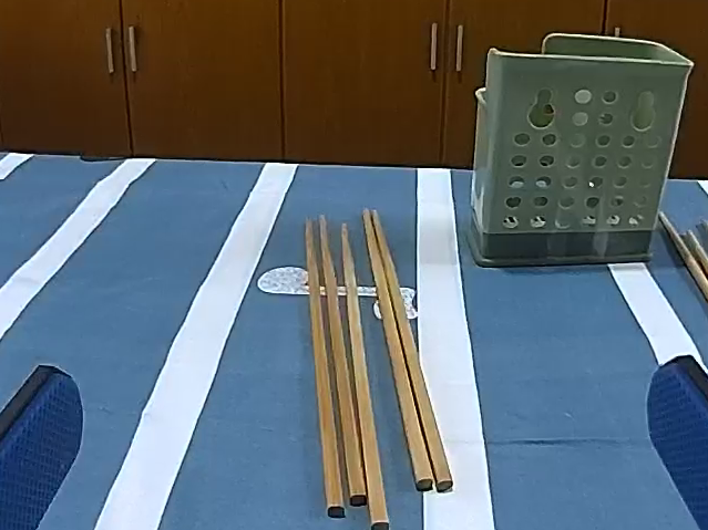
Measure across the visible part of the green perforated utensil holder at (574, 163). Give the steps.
Real size ≈ 15.9 cm
Edge pixels: (571, 265), (587, 34)
Size in pixels = √((587 - 571)² + (265 - 34)²) = 232 px
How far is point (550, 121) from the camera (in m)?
0.407
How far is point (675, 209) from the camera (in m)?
0.533
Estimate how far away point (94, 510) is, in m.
0.241
